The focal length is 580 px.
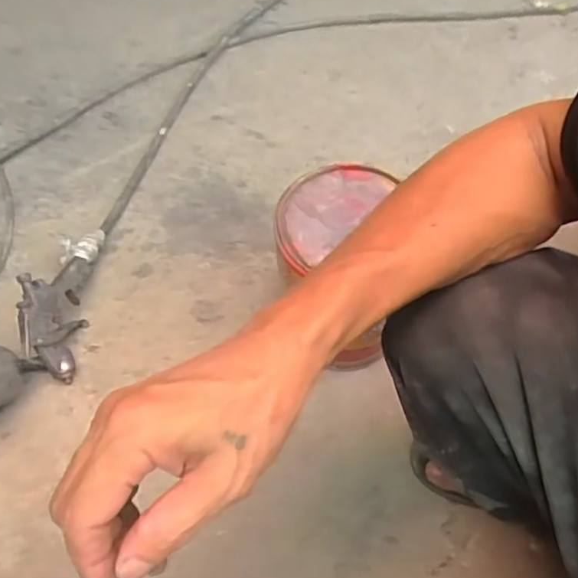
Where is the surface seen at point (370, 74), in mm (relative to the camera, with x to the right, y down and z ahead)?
(136, -351, 942)

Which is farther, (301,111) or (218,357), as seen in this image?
(301,111)

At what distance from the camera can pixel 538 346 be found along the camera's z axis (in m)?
0.319

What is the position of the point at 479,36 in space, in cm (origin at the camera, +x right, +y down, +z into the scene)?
(31.8, -41.9, 94.5)

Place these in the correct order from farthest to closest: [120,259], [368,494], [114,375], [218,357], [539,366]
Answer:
[120,259]
[114,375]
[368,494]
[539,366]
[218,357]

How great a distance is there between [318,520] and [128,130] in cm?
65.3

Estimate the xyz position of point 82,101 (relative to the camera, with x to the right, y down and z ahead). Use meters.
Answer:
(-0.335, -0.307, 0.971)

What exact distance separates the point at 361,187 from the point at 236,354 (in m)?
0.400

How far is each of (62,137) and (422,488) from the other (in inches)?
29.32

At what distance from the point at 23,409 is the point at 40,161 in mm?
396

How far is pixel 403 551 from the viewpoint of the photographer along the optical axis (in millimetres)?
628

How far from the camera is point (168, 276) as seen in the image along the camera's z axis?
2.667 ft

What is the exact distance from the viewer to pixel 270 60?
958 mm

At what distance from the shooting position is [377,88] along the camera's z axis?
3.082 feet

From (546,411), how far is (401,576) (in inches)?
15.09

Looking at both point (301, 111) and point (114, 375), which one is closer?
point (114, 375)

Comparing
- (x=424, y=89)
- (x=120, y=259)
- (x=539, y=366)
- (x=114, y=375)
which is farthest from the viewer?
(x=424, y=89)

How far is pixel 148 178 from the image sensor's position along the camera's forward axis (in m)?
0.909

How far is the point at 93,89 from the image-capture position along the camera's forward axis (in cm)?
97.5

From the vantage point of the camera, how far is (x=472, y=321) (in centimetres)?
32.1

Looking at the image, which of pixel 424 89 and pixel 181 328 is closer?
pixel 181 328

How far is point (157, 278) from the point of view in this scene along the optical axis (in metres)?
0.815

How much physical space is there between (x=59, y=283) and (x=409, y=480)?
1.620 feet
